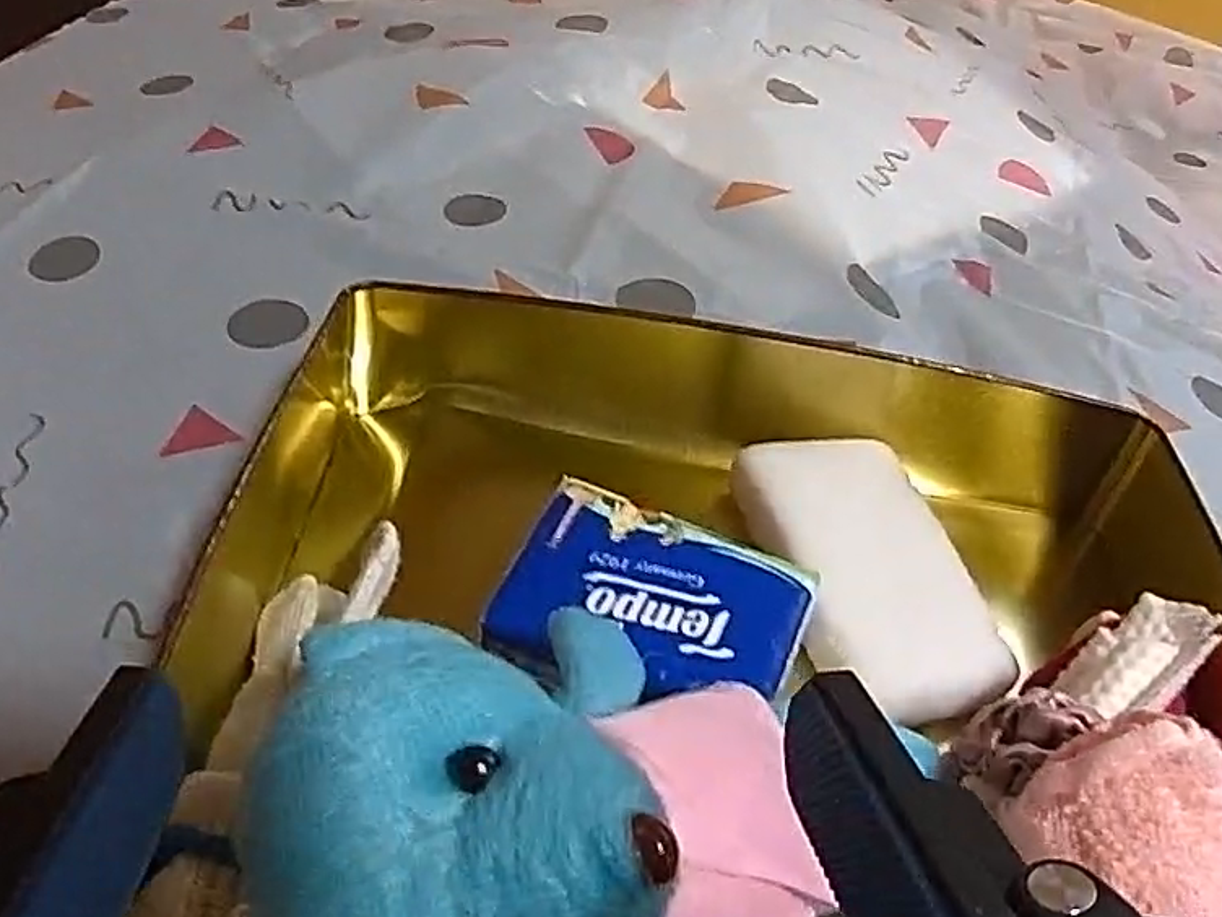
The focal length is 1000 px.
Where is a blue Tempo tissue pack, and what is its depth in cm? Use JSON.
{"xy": [701, 607], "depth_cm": 23.6}
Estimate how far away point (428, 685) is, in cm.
14.9
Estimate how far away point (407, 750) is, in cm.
14.0
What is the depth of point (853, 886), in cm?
8.8
